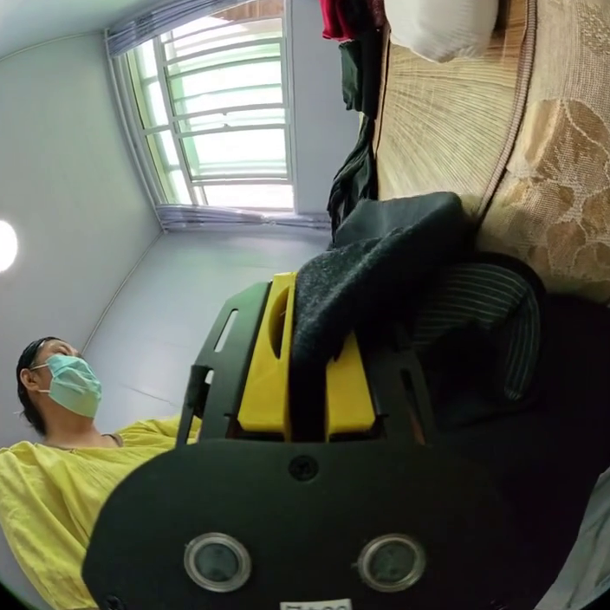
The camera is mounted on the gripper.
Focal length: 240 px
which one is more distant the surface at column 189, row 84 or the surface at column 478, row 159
surface at column 189, row 84

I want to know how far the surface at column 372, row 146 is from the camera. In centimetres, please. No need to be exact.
90

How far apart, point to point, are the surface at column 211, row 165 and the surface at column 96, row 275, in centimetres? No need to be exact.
208

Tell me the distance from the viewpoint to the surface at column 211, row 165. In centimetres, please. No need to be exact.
269

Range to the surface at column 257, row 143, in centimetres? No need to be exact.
237

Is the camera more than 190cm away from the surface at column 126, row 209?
yes

